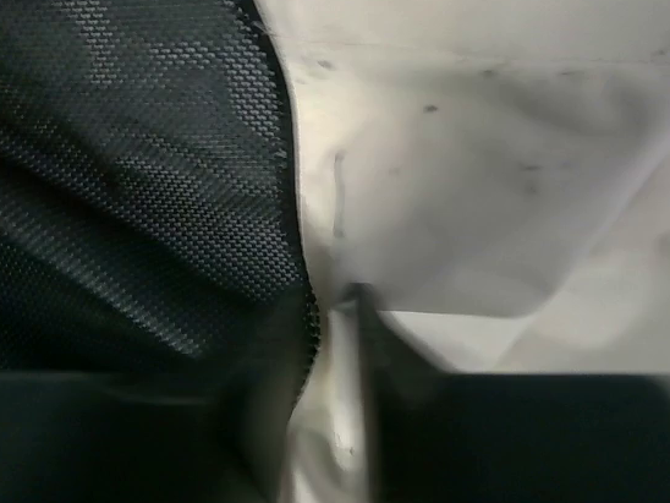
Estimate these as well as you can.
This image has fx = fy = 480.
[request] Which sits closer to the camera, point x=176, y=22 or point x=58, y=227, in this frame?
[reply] Point x=176, y=22
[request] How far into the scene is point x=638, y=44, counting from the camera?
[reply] ~5 inches
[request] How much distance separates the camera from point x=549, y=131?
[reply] ~5 inches
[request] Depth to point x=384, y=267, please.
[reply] ~6 inches
